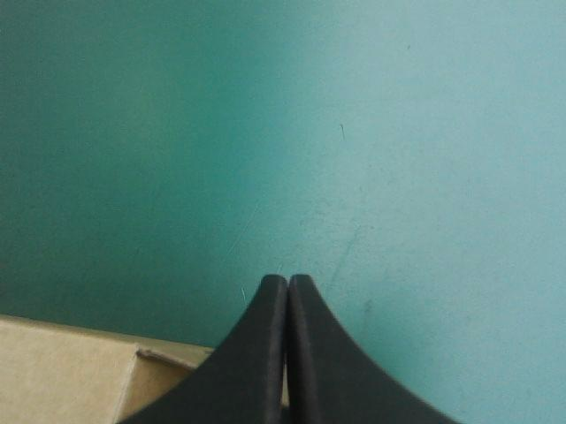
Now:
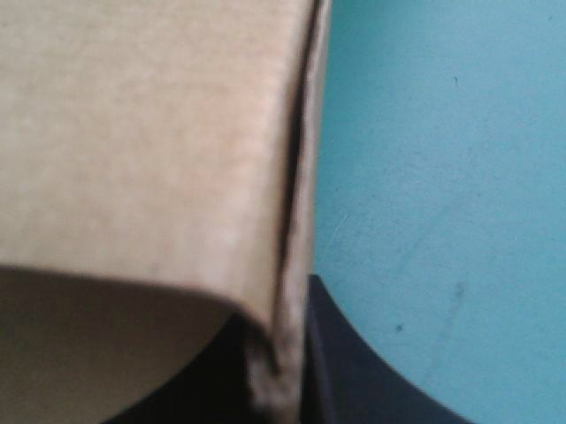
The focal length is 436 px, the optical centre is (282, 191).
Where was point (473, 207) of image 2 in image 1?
[369, 238]
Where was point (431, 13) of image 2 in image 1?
[312, 64]
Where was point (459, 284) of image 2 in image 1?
[367, 302]
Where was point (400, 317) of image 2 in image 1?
hidden
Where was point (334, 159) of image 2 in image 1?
[262, 219]
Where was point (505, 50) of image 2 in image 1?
[376, 90]
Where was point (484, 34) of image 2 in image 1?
[358, 76]
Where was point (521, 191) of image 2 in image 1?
[401, 217]
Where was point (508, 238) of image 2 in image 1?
[396, 258]
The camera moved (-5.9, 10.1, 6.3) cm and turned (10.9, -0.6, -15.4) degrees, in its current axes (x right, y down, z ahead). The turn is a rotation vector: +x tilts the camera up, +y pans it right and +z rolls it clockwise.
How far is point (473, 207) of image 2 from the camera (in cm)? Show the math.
Same point in image 1: (369, 238)
Lens distortion: small
With the camera's turn undone = (369, 238) rotated by (-10.9, 0.6, 15.4) degrees = (350, 347)
Parallax in y = 347 - 207 = 140 px
Pixels from centre = 347 - 191 = 156 px
Depth = (focal length * move down - pixels from centre * move ahead) / parallax = (436 * 10.1 - 156 * 6.3) / 140 = (4403.6 - 982.8) / 140 = 3420.8 / 140 = 24.4 cm
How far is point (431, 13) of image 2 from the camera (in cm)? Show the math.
Same point in image 1: (312, 64)
Lens distortion: small
With the camera's turn undone = (312, 64) rotated by (-10.9, 0.6, 15.4) degrees = (336, 162)
Parallax in y = 162 - 13 = 149 px
Pixels from centre = 162 - 191 = -29 px
Depth = (focal length * move down - pixels from centre * move ahead) / parallax = (436 * 10.1 - (-29) * 6.3) / 149 = (4403.6 - (-182.7)) / 149 = 4586.3 / 149 = 30.8 cm
